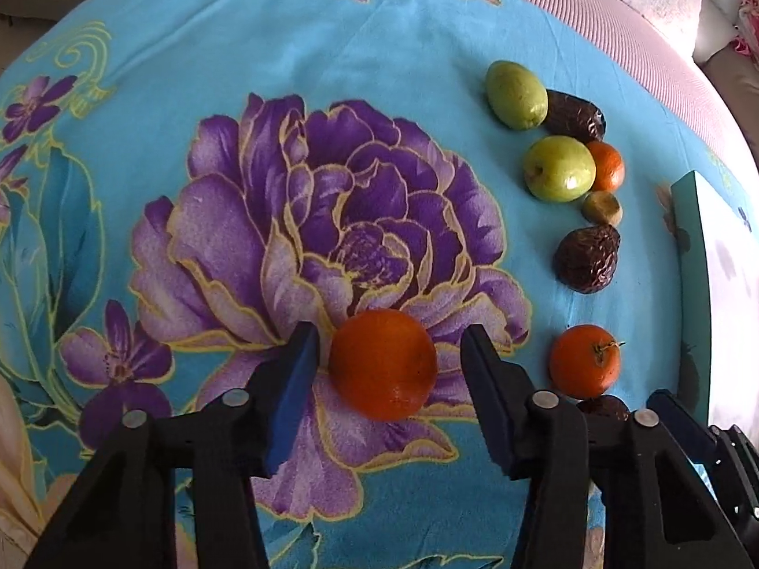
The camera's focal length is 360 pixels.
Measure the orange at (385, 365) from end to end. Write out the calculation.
Actual size ≈ 3.6 cm
Opposite edges: (328, 365), (437, 365)
Size in the image = 437 - 328 = 109 px
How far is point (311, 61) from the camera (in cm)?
18.3
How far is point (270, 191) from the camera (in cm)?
14.2
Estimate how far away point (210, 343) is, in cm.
11.3
